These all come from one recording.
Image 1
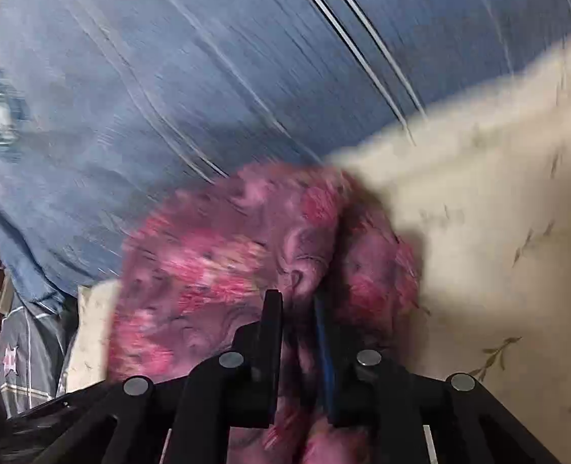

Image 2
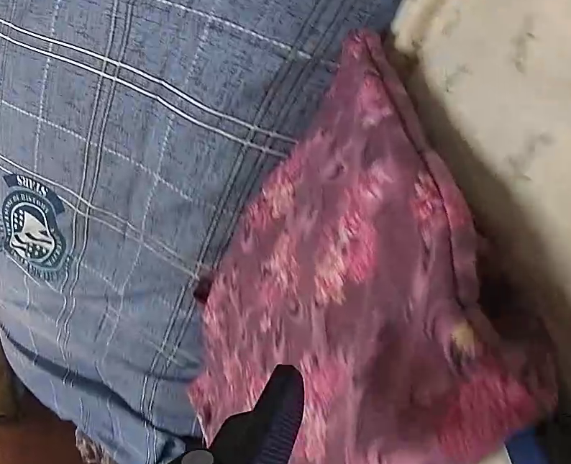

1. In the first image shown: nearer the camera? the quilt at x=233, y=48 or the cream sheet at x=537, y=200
the cream sheet
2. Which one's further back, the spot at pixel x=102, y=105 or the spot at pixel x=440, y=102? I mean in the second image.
the spot at pixel x=102, y=105
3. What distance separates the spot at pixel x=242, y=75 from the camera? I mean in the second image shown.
30.4 centimeters
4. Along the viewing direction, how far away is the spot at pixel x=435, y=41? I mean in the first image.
15.8 centimeters
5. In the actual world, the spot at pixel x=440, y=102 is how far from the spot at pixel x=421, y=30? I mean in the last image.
6.3 centimeters
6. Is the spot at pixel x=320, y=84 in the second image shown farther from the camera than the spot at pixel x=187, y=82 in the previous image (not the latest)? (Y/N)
Y
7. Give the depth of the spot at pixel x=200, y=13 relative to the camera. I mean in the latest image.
28.8 centimeters
